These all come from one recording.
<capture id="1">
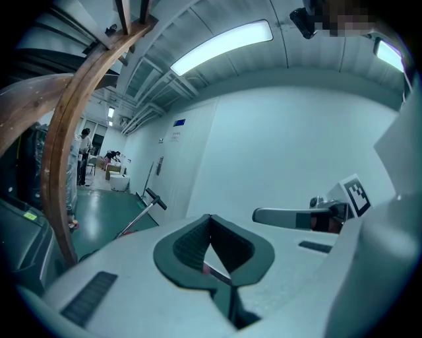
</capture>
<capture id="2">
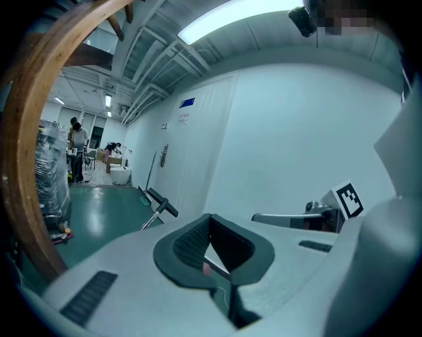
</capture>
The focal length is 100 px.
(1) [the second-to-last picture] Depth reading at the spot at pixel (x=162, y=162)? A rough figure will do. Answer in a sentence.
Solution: The spot at pixel (x=162, y=162) has a depth from the camera of 1.7 metres.
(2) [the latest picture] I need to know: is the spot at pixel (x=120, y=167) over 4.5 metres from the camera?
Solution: no
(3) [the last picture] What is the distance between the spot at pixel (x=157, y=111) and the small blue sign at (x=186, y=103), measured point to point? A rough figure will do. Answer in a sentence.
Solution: The distance separating the spot at pixel (x=157, y=111) and the small blue sign at (x=186, y=103) is roughly 1.3 metres.
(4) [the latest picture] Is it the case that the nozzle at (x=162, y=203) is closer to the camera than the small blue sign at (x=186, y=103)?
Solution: yes
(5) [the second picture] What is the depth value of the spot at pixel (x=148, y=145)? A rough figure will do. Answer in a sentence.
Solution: The camera depth at the spot at pixel (x=148, y=145) is 2.0 metres.
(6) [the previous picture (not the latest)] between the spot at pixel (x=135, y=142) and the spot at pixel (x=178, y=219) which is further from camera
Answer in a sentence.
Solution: Between the spot at pixel (x=135, y=142) and the spot at pixel (x=178, y=219), the object deeper in the scene is the spot at pixel (x=135, y=142).
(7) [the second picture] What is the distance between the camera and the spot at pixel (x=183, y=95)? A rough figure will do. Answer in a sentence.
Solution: Seen from the camera, the spot at pixel (x=183, y=95) lies at a depth of 1.4 metres.
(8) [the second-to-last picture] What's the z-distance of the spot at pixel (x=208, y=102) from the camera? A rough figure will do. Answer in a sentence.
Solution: Seen from the camera, the spot at pixel (x=208, y=102) lies at a depth of 1.4 metres.
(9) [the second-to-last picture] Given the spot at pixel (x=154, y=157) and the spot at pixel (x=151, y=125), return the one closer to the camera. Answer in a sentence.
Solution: Of the two, the spot at pixel (x=154, y=157) and the spot at pixel (x=151, y=125), the one nearest the camera is the spot at pixel (x=154, y=157).
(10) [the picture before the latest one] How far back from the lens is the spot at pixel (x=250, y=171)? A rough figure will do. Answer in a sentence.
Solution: Looking through the camera, the spot at pixel (x=250, y=171) is about 0.9 metres away.
